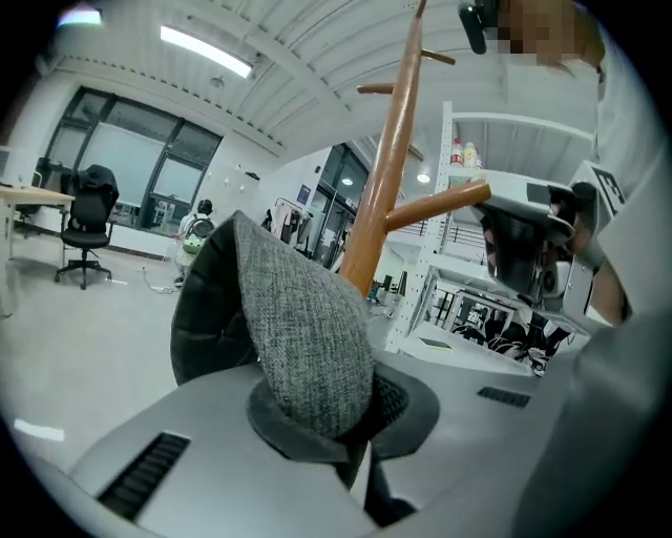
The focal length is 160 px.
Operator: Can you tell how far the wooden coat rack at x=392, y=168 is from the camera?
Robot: about 12.1 cm
